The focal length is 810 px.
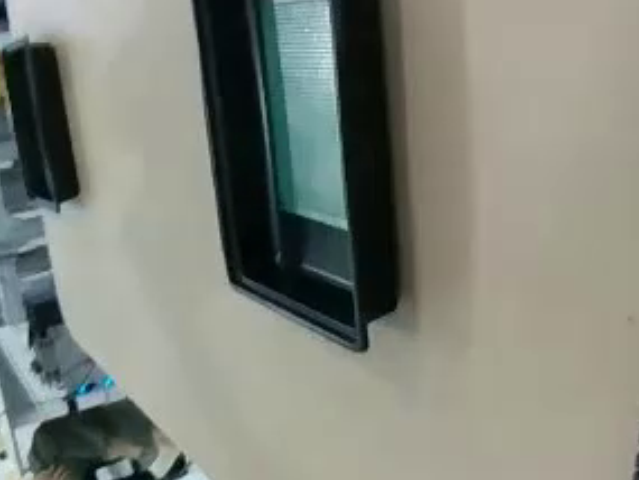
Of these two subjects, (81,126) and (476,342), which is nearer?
(476,342)

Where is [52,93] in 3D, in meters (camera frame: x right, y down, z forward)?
(-0.268, -0.155, 0.792)

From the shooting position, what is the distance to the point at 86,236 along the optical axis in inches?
33.04

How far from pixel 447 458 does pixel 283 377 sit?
0.528ft

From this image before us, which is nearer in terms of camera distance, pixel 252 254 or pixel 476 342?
pixel 476 342

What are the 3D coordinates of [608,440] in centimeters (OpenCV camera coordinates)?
(10.9, 7.1, 28.3)

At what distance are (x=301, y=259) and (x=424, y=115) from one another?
138 millimetres

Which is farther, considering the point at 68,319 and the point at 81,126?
the point at 68,319

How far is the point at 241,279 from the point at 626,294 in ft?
0.82

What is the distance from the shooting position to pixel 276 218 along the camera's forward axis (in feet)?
1.52

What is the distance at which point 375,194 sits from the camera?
35.7cm

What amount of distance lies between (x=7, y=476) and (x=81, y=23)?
7.049 ft

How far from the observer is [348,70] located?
333 mm

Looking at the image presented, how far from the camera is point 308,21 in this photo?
392mm

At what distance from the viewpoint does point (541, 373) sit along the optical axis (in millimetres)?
310

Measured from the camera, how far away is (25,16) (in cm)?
86.9

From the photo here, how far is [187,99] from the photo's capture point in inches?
21.39
